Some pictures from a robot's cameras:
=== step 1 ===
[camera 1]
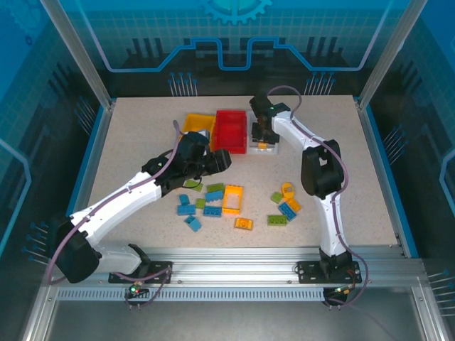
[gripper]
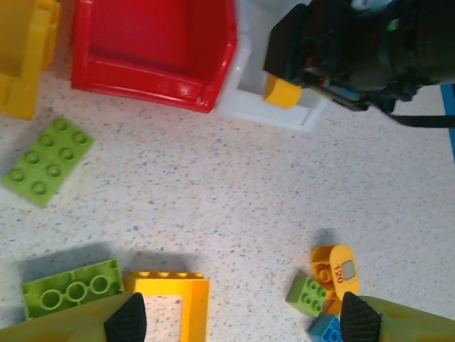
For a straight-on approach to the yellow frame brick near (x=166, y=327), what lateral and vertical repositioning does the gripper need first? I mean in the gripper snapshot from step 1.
left by 6.6 centimetres, down by 16.0 centimetres
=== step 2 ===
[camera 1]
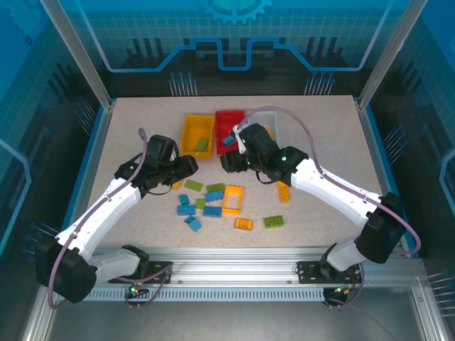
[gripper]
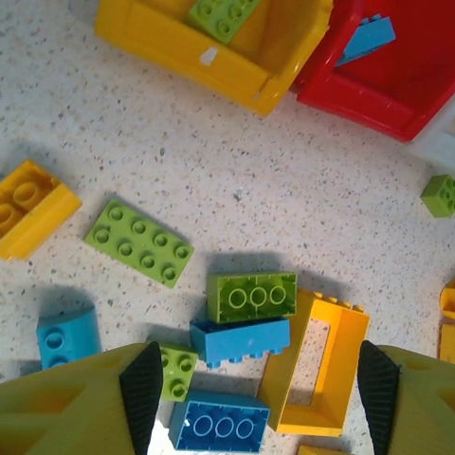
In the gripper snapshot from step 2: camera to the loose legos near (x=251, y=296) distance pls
about 26.8 centimetres
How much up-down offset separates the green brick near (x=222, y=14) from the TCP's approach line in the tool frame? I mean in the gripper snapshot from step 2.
up by 8.8 centimetres
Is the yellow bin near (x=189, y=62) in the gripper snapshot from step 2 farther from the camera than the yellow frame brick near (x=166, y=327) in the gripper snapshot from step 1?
nope
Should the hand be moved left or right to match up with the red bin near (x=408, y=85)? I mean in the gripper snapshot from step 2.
right
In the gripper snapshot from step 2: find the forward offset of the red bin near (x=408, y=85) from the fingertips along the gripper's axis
about 27.7 centimetres
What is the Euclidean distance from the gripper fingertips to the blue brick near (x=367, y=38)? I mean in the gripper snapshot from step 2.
about 29.2 centimetres
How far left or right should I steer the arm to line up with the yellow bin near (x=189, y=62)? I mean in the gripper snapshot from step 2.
left by 4.5 centimetres
